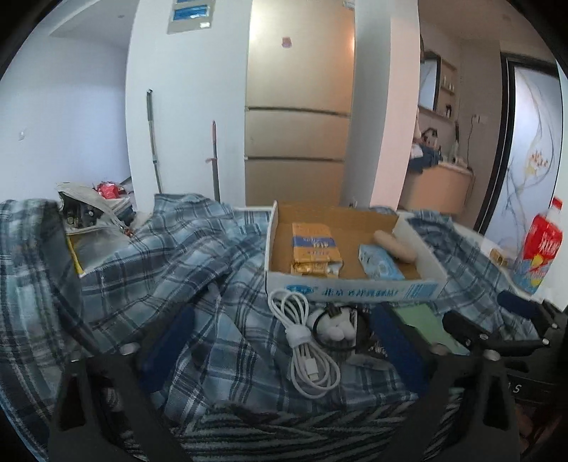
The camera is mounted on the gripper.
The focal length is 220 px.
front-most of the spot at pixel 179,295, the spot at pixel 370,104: The spot at pixel 179,295.
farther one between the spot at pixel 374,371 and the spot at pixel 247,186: The spot at pixel 247,186.
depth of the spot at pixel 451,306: 23.0 centimetres.
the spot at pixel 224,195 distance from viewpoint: 159.2 centimetres.
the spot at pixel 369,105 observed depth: 113.9 centimetres.
